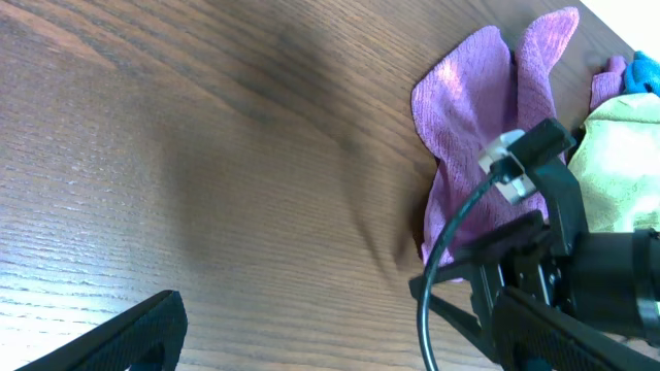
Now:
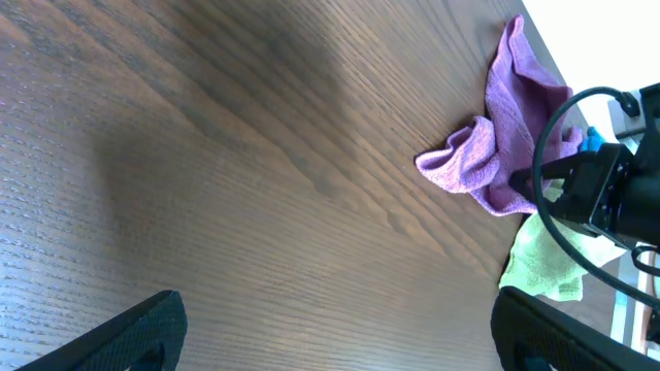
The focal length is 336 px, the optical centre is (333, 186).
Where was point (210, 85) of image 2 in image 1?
[239, 76]
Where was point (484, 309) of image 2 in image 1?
hidden
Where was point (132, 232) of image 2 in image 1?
[201, 193]
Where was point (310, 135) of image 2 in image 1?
[328, 103]
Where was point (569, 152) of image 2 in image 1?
[610, 81]
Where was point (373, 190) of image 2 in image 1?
[395, 143]
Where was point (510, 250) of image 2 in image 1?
hidden
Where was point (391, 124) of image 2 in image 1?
[401, 84]
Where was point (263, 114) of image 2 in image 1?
[285, 92]
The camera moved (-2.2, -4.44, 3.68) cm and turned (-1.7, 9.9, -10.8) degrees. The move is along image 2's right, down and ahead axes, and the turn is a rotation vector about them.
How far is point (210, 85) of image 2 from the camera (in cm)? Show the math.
Same point in image 1: (239, 76)
Lens distortion: small
Without the rotation = (239, 76) rotated by (1.7, -9.9, 10.8) degrees = (197, 35)
Shift in y = 35 - 85 = -50 px
Pixels from centre = 35 - 186 = -151 px
Depth = (focal length * move down - pixels from centre * move ahead) / shift = (336 * (-4.44) - (-151) * 3.68) / (-50) = (-1491.84 - (-555.68)) / (-50) = -936.16 / (-50) = 18.7 cm
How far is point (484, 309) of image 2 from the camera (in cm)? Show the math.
Same point in image 1: hidden, so can't triangulate
Depth: about 39.8 cm
